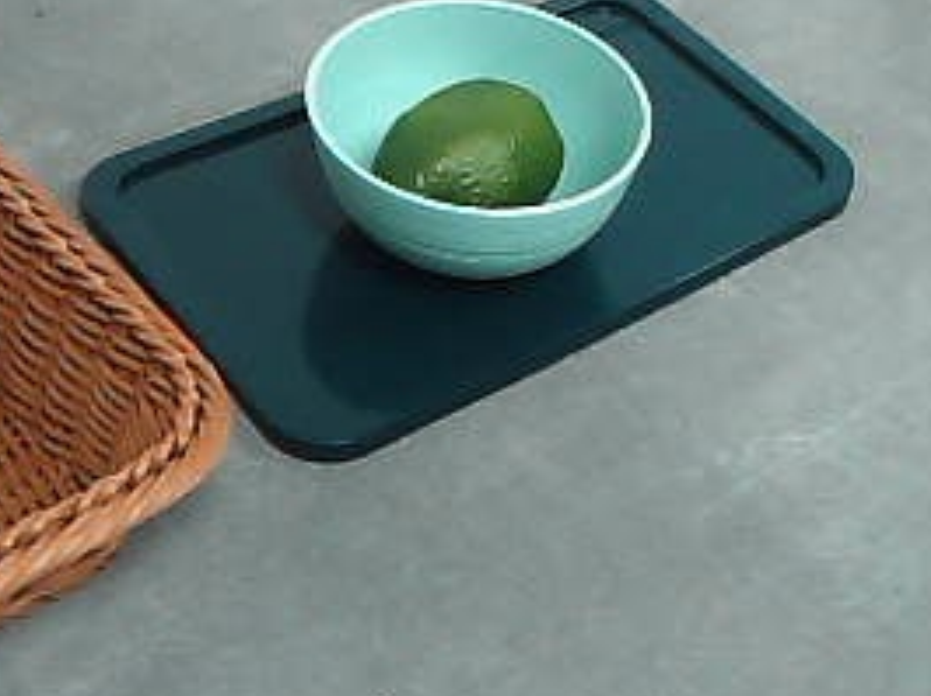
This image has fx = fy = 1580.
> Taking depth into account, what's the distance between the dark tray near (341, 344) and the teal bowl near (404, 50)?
~5 inches
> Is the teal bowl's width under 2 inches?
no
